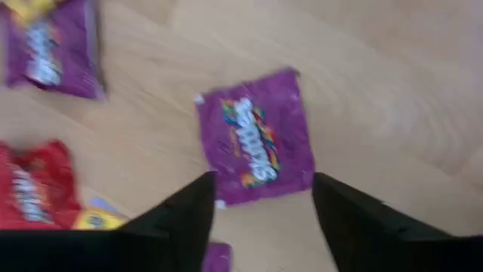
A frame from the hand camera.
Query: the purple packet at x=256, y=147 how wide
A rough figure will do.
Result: 7 cm
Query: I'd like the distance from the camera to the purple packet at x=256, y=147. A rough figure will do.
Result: 16 cm
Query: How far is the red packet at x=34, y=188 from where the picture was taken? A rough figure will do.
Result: 19 cm
